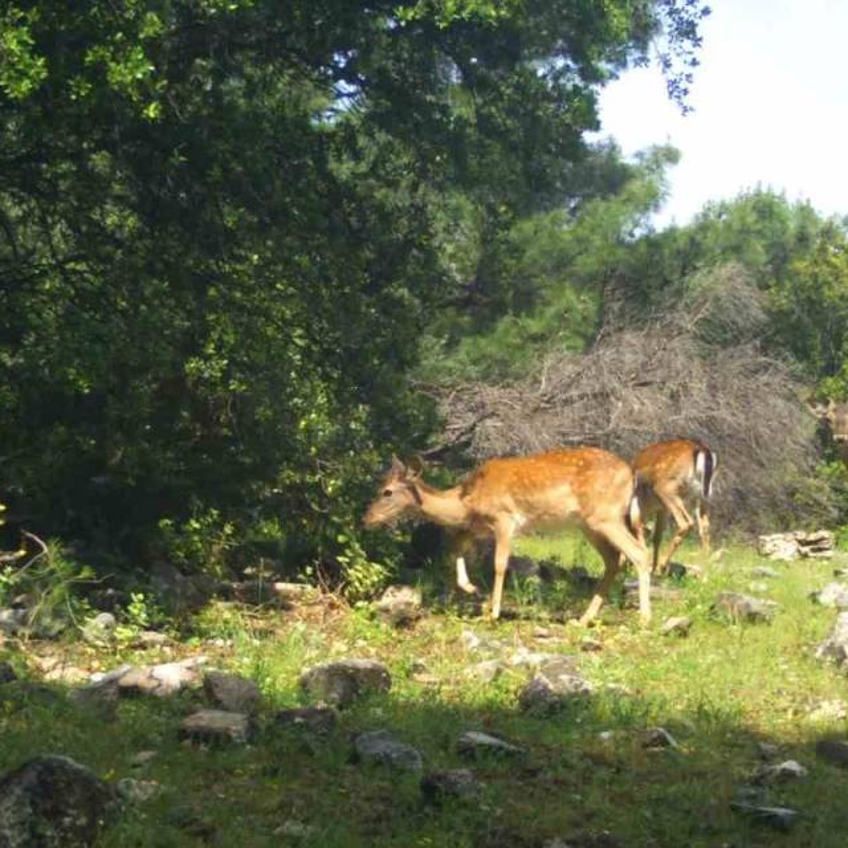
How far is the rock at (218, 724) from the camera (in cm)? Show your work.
Opposite edges: (177, 725), (251, 729)
Real size ≈ 38.2 cm
Apparent size = √((251 - 177)² + (729 - 725)²) = 74 px
Focal length ≈ 1770 px
Depth = focal length × real size / apparent size = 1770 × 38.2 / 74 = 913.7 cm
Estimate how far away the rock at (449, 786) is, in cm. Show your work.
Opposite edges: (419, 790), (479, 783)
Real size ≈ 28.1 cm
Apparent size = √((479 - 419)² + (790 - 783)²) = 60 px
Depth = focal length × real size / apparent size = 1770 × 28.1 / 60 = 829.0 cm
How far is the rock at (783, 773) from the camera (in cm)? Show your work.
Opposite edges: (750, 780), (807, 769)
Real size ≈ 29.7 cm
Apparent size = √((807 - 750)² + (780 - 769)²) = 58 px
Depth = focal length × real size / apparent size = 1770 × 29.7 / 58 = 906.4 cm
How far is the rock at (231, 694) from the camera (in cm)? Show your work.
Opposite edges: (202, 687), (261, 697)
Real size ≈ 34.5 cm
Apparent size = √((261 - 202)² + (697 - 687)²) = 60 px
Depth = focal length × real size / apparent size = 1770 × 34.5 / 60 = 1017.8 cm
